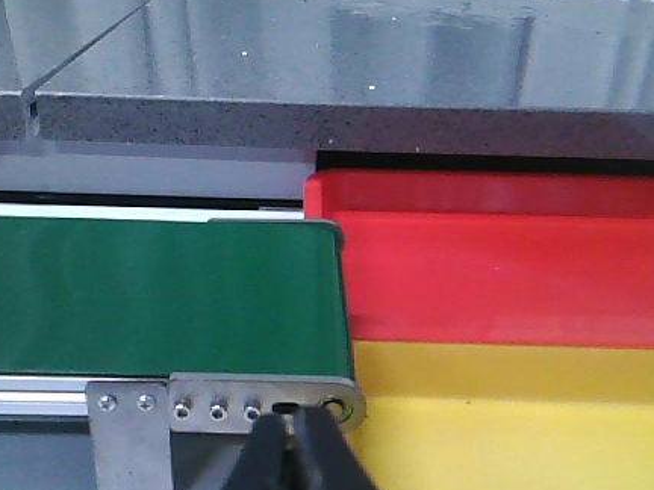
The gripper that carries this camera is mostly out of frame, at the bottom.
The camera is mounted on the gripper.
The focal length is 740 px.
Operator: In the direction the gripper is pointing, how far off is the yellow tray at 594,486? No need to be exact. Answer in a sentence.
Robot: In the gripper's forward direction, the gap from the tips to the yellow tray at 594,486 measures 8 in.
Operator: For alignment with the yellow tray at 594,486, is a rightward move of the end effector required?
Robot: yes
